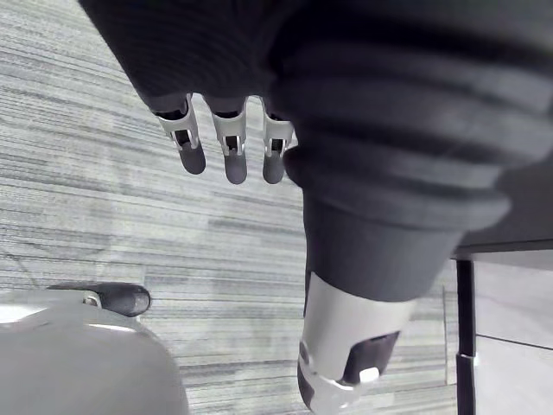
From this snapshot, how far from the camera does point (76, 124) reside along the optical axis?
0.519 m

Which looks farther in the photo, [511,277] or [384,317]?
[511,277]

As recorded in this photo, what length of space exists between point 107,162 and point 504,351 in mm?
1182

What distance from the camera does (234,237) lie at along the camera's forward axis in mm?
622

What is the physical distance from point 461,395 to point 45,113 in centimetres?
137.4

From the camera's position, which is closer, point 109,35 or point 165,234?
point 109,35

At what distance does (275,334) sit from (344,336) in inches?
24.73

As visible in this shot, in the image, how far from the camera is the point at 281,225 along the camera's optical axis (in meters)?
0.674

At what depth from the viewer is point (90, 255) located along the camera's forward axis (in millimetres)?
505

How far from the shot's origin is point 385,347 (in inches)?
3.00

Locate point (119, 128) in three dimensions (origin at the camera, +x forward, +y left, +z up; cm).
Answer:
(54.9, 34.3, 18.1)

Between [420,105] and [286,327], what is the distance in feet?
2.215

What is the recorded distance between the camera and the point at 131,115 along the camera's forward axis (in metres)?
0.561

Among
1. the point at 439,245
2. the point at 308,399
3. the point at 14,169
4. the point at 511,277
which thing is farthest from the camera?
the point at 511,277

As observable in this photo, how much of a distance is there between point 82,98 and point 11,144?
15.2 cm

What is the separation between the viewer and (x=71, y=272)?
490 mm

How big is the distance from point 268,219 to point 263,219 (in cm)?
1.4

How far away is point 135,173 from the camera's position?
1.808 feet

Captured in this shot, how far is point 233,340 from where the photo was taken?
597 millimetres

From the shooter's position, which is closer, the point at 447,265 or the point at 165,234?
the point at 165,234

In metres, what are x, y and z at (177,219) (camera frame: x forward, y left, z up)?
(0.575, 0.233, -0.010)

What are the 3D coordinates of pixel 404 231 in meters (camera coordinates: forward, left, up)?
(0.051, -0.024, -0.003)

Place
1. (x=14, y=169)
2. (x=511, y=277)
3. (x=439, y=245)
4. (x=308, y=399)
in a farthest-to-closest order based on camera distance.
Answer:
(x=511, y=277), (x=14, y=169), (x=308, y=399), (x=439, y=245)
